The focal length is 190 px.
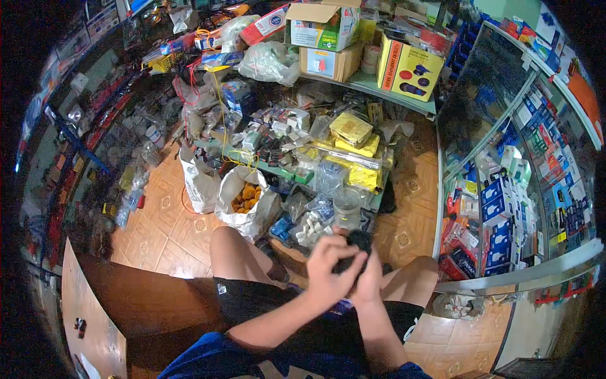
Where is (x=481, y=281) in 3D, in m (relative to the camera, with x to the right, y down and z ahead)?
(0.699, 0.361, 0.512)

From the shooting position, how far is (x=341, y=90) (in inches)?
42.35

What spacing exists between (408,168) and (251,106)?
114.5 cm

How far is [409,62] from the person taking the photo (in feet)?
1.360

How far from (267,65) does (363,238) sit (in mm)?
578

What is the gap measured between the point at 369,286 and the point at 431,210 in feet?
3.509

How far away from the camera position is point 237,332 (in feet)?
0.958

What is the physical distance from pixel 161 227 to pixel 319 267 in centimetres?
129.0

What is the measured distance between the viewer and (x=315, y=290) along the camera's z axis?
30.4cm

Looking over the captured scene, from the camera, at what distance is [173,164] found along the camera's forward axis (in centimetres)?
125.1

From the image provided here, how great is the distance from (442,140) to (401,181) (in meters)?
0.552

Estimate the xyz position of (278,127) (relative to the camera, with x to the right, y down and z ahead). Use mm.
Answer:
(-204, -393, 1080)

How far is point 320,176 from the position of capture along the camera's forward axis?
0.920 metres

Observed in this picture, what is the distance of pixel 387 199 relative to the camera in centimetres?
113.7

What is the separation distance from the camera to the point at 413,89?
1.602 feet

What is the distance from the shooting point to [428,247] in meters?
1.042

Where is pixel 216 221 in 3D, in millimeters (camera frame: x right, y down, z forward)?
(-594, 165, 1070)

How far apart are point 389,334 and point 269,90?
1.302m
